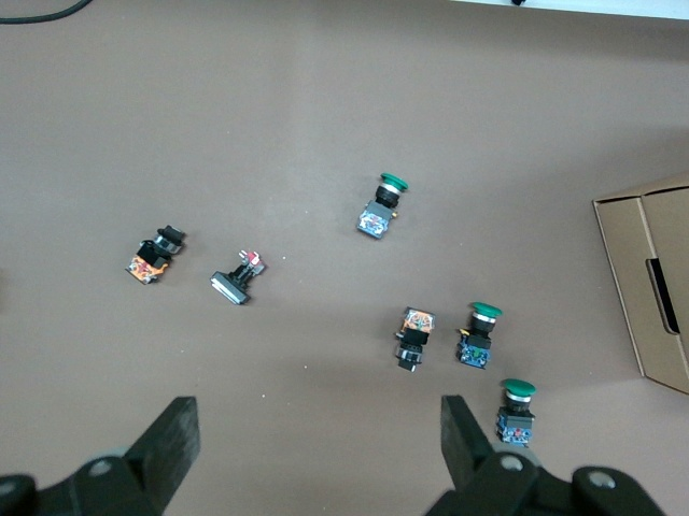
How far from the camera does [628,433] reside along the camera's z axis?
1.783 feet

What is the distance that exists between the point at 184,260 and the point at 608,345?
0.57 m

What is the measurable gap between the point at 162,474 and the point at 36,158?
58.3 centimetres

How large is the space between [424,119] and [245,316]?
0.34 meters

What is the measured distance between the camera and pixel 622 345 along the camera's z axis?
54.1cm

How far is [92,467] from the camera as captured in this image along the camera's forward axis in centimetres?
10.4

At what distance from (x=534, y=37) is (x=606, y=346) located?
414 mm

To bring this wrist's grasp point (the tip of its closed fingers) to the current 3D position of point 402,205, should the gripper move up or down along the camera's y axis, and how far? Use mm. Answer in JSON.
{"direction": "up", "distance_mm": 129}

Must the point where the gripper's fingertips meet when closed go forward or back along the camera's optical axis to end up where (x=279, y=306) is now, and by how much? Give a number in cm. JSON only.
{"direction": "forward", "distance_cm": 37.9}

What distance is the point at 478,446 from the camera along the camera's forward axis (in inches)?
4.52

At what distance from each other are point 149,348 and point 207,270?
0.13 meters

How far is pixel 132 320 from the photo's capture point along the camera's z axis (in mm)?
545

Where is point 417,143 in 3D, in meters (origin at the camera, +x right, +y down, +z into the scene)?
(0.090, -0.150, 0.538)

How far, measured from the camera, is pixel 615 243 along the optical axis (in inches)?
20.31

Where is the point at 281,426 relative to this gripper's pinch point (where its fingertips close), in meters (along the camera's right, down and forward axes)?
(-0.076, 0.160, 0.383)

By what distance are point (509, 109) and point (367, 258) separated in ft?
0.88

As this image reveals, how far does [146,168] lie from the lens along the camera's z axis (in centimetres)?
54.0

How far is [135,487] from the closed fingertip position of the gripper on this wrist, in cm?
7.7

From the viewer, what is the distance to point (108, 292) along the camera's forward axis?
1.785 ft

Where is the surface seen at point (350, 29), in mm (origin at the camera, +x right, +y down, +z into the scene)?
(4, -298, 535)

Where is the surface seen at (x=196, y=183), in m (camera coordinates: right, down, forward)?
(-0.196, -0.100, 0.540)

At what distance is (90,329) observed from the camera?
0.55 metres
